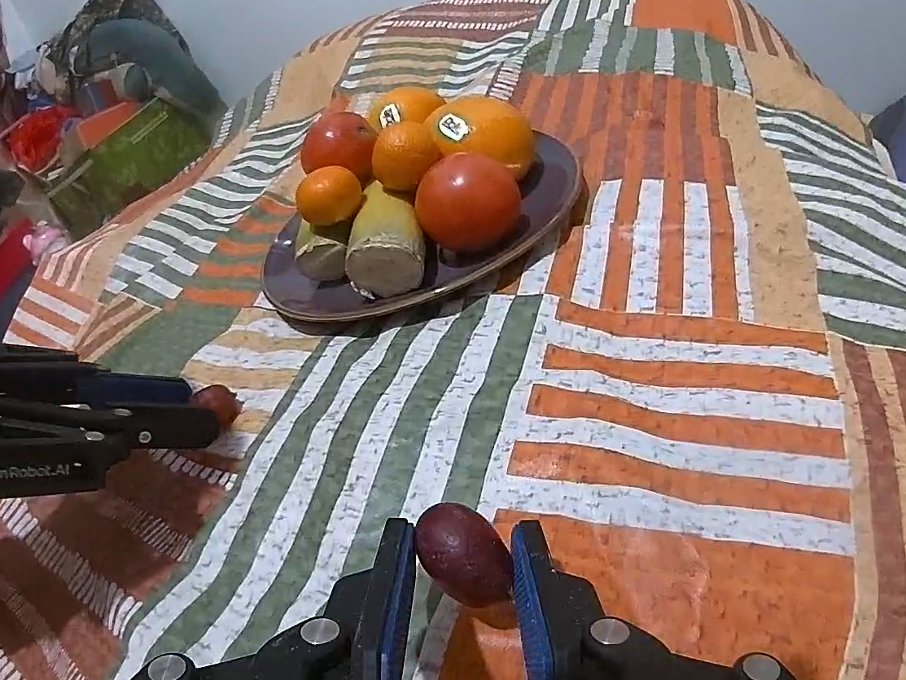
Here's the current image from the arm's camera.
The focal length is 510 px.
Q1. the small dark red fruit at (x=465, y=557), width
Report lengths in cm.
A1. about 1.8 centimeters

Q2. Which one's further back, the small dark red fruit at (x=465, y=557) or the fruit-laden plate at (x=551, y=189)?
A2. the fruit-laden plate

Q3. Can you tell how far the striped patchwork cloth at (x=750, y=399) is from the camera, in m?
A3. about 0.157 meters

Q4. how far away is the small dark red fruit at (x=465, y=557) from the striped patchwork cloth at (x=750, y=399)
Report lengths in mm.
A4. about 118 millimeters

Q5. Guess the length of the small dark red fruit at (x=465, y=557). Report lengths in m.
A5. about 0.028 meters

